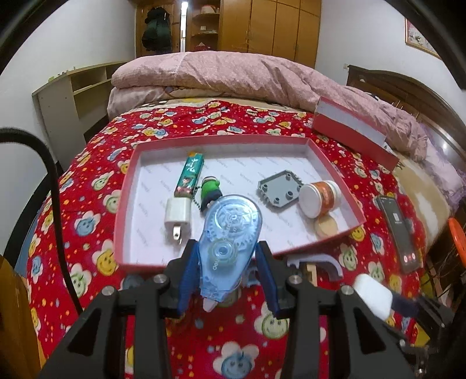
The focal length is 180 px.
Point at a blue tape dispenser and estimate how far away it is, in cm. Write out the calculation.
Location: (233, 220)
Edge pixels: (198, 246), (250, 260)
Size in the image = sqrt((250 - 198)**2 + (260 - 246)**2) = 54 px
True size ~ 3.5 cm
Depth = focal length * true size / size in the image = 180 * 3.5 / 54 = 11.7 cm
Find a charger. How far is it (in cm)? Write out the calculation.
Location: (177, 211)
Edge pixels: (164, 219), (190, 220)
Size in the image = sqrt((190 - 164)**2 + (220 - 219)**2) = 26 px
True size ~ 2.5 cm
Depth = focal length * true size / size in the image = 180 * 2.5 / 26 = 17.3 cm
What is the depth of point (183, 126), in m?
0.36
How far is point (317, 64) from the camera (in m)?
2.04
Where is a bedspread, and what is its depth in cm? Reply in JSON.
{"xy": [236, 341], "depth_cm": 12.0}
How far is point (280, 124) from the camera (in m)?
0.43
